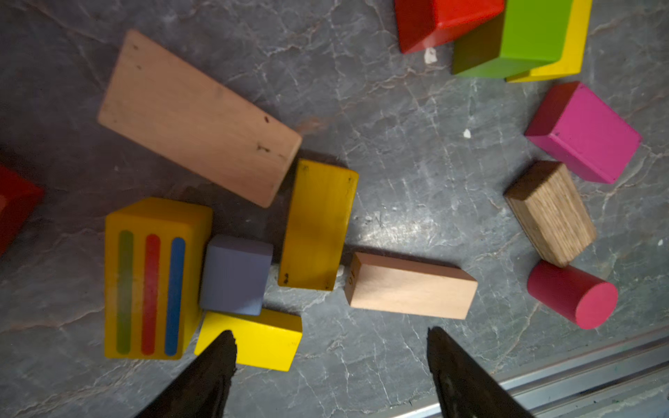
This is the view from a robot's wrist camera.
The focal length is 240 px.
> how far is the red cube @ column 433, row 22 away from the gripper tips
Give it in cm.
Close to 12.1 cm.
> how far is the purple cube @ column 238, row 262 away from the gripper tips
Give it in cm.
Close to 5.3 cm.
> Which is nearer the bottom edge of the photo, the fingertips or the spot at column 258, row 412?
The spot at column 258, row 412 is nearer the bottom of the photo than the fingertips.
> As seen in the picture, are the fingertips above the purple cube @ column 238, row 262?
No.
